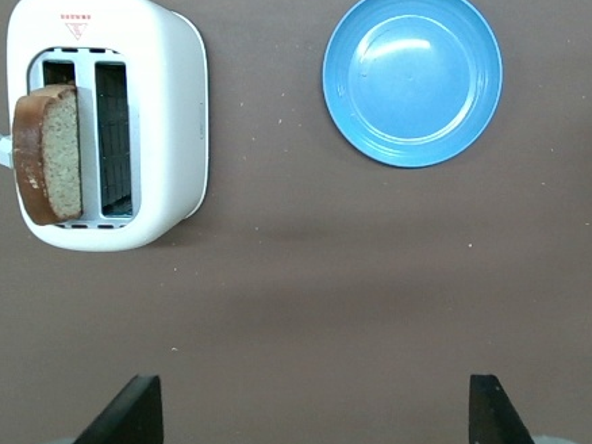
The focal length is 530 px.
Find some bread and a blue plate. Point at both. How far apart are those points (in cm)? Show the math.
Bread: pixel (46, 114), depth: about 37.8 cm
Blue plate: pixel (414, 60), depth: about 59.0 cm
Gap across the image: about 30.6 cm
Depth gap = 59.0 - 37.8 = 21.2 cm
Total distance = sqrt(gap across the image^2 + depth gap^2) = sqrt(30.6^2 + 21.2^2) = 37.2 cm
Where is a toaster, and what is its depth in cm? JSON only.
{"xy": [131, 54], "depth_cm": 42.3}
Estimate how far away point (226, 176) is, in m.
0.607
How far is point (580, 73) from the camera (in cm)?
61.2
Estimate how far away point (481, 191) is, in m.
0.628
